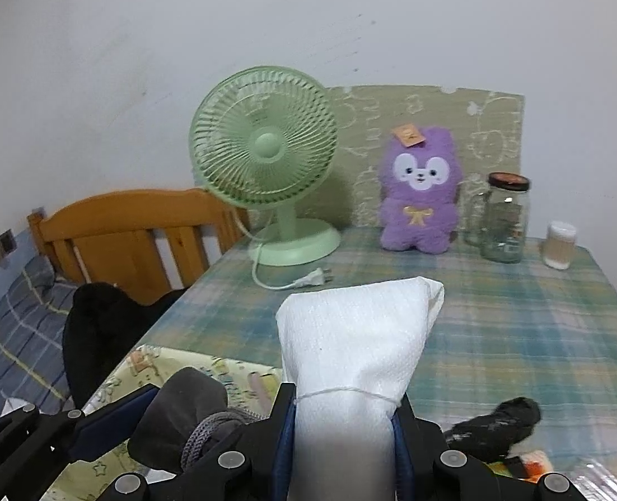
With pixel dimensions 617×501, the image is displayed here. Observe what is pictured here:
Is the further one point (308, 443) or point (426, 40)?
point (426, 40)

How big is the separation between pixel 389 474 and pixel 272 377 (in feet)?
0.518

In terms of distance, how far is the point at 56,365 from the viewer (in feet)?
2.267

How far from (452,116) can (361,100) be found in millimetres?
164

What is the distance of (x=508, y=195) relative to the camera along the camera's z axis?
463 mm

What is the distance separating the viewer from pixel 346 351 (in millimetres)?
100

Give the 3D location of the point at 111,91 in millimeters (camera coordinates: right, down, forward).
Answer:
(-505, -426, 715)

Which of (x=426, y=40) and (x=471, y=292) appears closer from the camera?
(x=471, y=292)

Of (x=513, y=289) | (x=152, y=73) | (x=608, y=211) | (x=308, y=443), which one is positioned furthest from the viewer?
(x=152, y=73)

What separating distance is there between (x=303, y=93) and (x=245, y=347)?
0.345 metres

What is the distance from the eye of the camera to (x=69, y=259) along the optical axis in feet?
3.340

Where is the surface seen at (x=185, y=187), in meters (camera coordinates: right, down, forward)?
(-0.291, -0.155, 0.775)

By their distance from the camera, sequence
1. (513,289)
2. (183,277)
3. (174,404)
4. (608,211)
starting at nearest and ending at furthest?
(174,404) < (513,289) < (608,211) < (183,277)

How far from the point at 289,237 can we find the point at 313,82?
0.913 feet

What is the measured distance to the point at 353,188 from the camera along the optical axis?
0.666 metres

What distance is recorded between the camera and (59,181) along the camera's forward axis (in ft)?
2.968

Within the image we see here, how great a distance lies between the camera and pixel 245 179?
482mm

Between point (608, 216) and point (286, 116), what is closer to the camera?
point (286, 116)

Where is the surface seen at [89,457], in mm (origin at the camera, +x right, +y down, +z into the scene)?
(-94, 79, 102)

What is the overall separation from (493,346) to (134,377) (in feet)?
1.214

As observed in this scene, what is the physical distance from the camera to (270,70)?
425 mm

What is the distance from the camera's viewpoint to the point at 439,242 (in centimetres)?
54.4

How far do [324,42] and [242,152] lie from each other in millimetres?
288
